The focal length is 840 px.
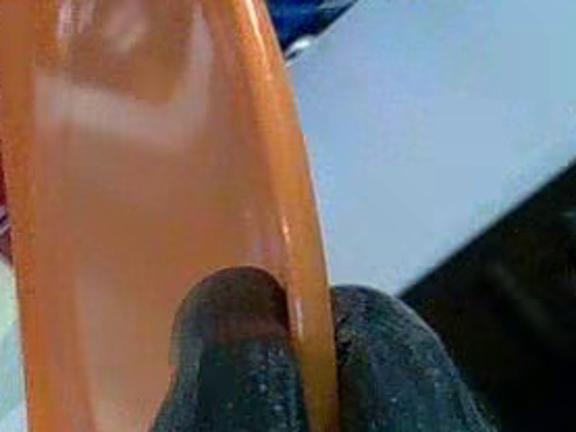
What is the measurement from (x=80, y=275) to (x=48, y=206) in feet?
0.061

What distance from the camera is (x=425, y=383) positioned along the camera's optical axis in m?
0.072

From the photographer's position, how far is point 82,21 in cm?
16.4

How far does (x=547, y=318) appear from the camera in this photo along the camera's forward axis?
0.872 meters

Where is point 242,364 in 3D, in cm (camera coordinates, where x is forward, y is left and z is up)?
(6.9, 0.4, -1.2)

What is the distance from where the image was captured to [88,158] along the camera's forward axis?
0.580 feet

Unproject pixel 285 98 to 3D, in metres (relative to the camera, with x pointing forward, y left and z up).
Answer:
(0.082, 0.000, 0.011)

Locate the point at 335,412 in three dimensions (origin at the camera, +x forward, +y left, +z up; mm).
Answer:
(74, -4, -17)

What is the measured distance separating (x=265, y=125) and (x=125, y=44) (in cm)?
8.0

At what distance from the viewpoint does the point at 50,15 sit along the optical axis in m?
0.173

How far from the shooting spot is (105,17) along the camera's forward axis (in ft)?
0.510

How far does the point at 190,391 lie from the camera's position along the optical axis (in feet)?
0.227

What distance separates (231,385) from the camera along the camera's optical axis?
67mm

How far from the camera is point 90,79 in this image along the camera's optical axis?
16.8cm
